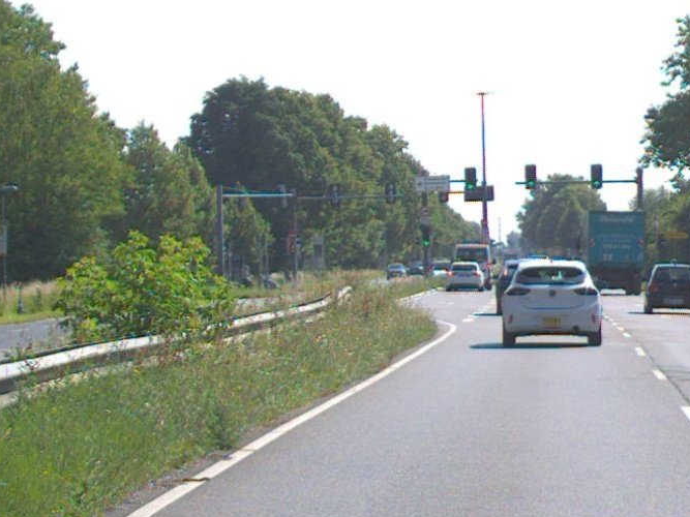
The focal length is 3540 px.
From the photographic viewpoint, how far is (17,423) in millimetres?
20909

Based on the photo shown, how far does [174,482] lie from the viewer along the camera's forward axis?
22.4 meters

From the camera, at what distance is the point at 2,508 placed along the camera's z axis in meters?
16.5

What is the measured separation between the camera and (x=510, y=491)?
2229 centimetres

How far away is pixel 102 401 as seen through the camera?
2398 cm

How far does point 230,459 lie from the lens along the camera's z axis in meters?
25.3
